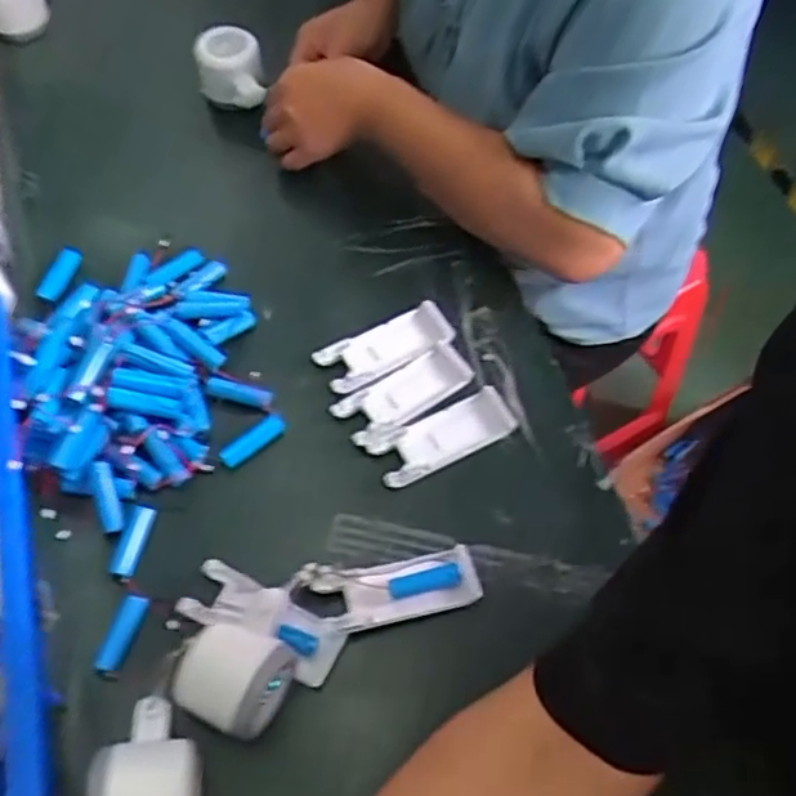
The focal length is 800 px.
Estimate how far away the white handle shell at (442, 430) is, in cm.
58.4
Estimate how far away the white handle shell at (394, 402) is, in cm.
60.0
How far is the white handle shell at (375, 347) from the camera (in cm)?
61.6
